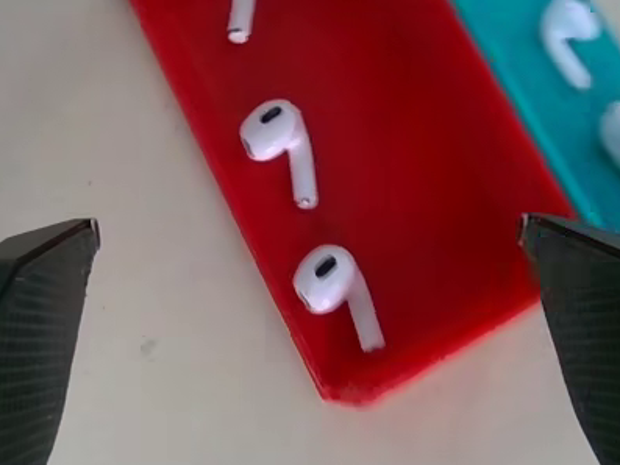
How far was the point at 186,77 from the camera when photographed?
232mm

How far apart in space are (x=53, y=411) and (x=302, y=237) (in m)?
0.146

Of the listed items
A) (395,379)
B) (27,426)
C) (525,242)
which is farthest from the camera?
(395,379)

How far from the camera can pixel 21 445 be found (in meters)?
0.071

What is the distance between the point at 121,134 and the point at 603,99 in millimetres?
200

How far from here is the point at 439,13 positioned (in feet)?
0.746

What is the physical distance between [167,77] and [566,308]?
0.180 metres

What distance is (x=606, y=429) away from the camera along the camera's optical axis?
0.268ft

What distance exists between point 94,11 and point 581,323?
0.211 m

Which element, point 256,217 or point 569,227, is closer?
point 569,227

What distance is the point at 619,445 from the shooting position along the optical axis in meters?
0.079

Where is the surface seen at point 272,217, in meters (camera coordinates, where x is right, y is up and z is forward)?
(-0.014, 0.005, 0.224)

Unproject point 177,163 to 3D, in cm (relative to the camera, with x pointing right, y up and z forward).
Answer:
(-4.9, 2.5, 22.5)

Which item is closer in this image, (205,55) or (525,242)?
(525,242)

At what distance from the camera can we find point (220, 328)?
0.693 ft

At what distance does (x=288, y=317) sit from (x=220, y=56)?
0.104m

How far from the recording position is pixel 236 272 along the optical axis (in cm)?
21.8

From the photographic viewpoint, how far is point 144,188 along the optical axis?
0.721 ft

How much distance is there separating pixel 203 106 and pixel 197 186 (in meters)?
0.031

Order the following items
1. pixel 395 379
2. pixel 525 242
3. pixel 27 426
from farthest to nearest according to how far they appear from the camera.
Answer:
1. pixel 395 379
2. pixel 525 242
3. pixel 27 426

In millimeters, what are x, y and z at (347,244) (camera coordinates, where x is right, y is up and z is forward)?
(13, -4, 225)

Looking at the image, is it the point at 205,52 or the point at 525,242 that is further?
the point at 205,52

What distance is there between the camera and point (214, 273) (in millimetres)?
216
